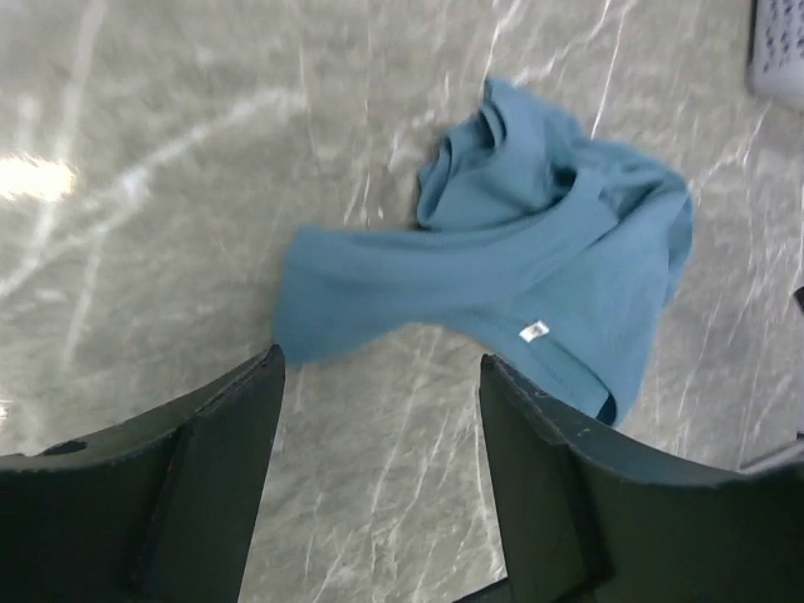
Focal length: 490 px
**Question:** Would cropping away the left half of this picture keep the part of the fabric seen at (548,251) in view?
**Answer:** Yes

**Question:** Would a sideways shift to the camera's left take the gripper toward or away from the white label seen at (537,329)?
**Answer:** Away from

